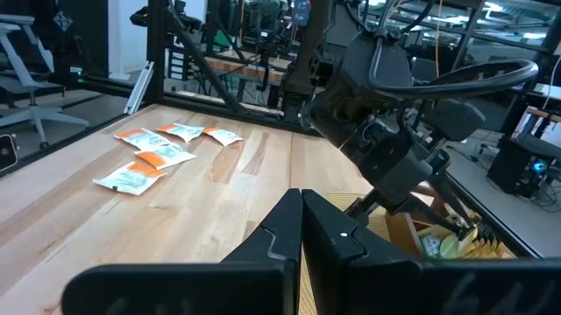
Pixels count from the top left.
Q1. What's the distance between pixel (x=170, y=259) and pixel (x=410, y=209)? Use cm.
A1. They're about 26.2 centimetres apart.

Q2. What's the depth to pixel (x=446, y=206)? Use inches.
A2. About 13.1 inches.

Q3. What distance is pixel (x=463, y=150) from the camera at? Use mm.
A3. Pixel (x=463, y=150) sits about 3851 millimetres away.

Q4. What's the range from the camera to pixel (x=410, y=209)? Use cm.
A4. It's roughly 30.6 centimetres from the lens.

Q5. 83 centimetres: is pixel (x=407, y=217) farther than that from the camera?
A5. No.

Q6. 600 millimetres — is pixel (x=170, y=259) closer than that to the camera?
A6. Yes.

